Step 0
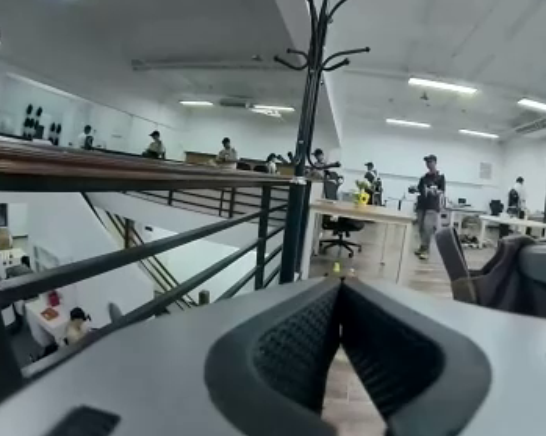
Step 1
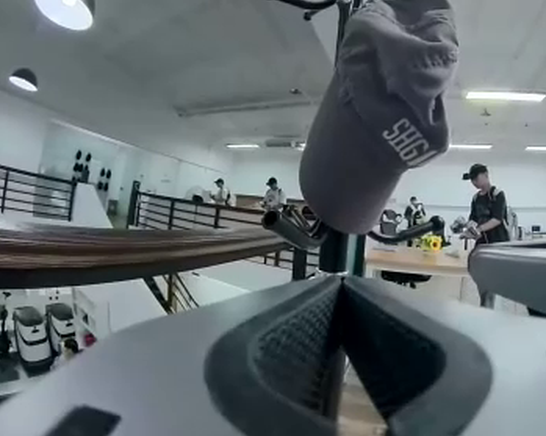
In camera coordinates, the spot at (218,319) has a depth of 0.08 meters.
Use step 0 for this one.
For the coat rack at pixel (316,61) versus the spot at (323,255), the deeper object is the spot at (323,255).
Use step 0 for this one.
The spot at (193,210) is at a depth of 4.71 meters.
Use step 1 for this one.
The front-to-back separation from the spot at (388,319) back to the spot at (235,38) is 2.97 meters.
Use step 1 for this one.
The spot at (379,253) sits 1.73 meters from the camera.
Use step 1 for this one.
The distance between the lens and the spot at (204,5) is 2.44 meters.
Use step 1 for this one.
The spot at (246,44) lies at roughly 3.17 meters from the camera.
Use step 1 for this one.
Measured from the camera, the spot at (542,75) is 1.77 meters away.
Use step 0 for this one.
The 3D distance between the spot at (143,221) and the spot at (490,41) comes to 7.33 meters.
